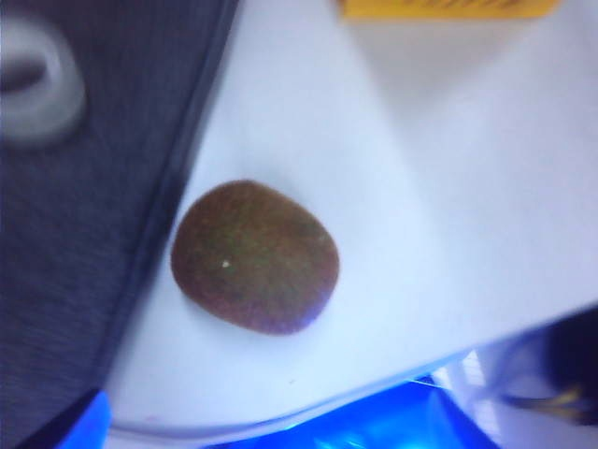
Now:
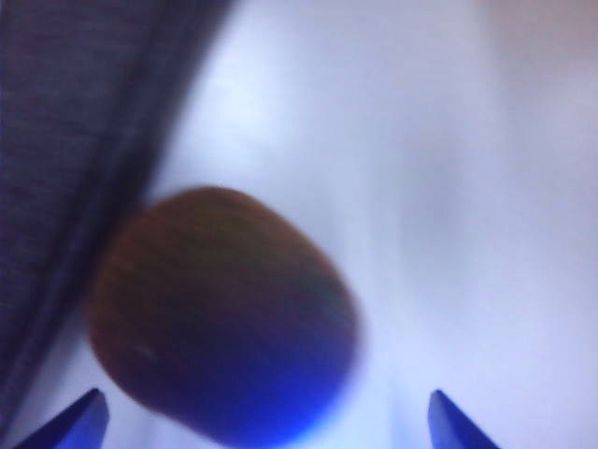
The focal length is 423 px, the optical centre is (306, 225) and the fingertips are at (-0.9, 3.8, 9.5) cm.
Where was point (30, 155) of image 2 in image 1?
[116, 179]
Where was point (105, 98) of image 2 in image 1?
[160, 139]
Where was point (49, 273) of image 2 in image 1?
[135, 252]
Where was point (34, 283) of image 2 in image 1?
[126, 260]
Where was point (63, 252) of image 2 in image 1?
[141, 238]
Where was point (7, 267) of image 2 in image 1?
[109, 251]
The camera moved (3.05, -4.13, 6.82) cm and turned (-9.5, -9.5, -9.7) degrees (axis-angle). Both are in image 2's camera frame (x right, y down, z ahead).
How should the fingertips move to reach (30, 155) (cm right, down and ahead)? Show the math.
Match in image 1: (116, 179)
Lens distortion: small
Corrected for the turn = (116, 179) rotated by (9.5, 9.5, 9.7) degrees = (205, 86)
Disparity in x = 205 - 30 = 175 px
Pixels from centre = 205 - 306 = -101 px
Depth = (focal length · move right - pixels from centre · move ahead) / disparity = (423 · 3.05 - (-101) · 6.82) / 175 = (1290.15 - (-688.82)) / 175 = 1978.97 / 175 = 11.3 cm
Right of the camera = (x - centre x) · depth / focal length = (30 - 306) · 11.3 / 423 = -7.4 cm
Down from the camera = (y - centre y) · depth / focal length = (155 - 225) · 11.3 / 423 = -1.9 cm
Offset = (right, down, depth) - fingertips = (-7.4, -1.9, 11.3) - (-0.9, 3.8, 9.5) = (-6.5, -5.7, 1.8) cm
Between the fingers? no
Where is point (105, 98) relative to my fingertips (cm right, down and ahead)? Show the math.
Match in image 1: (160, 139)
Lens distortion: small
Corrected for the turn = (160, 139) rotated by (9.5, 9.5, 9.7) degrees = (252, 50)
Disparity in x = 252 - 105 = 147 px
Pixels from centre = 252 - 306 = -54 px
Depth = (focal length · move right - pixels from centre · move ahead) / disparity = (423 · 3.05 - (-54) · 6.82) / 147 = (1290.15 - (-368.28)) / 147 = 1658.43 / 147 = 11.3 cm
Right of the camera = (x - centre x) · depth / focal length = (105 - 306) · 11.3 / 423 = -5.4 cm
Down from the camera = (y - centre y) · depth / focal length = (98 - 225) · 11.3 / 423 = -3.4 cm
Offset = (right, down, depth) - fingertips = (-5.4, -3.4, 11.3) - (-0.9, 3.8, 9.5) = (-4.5, -7.2, 1.8) cm
Between the fingers? no
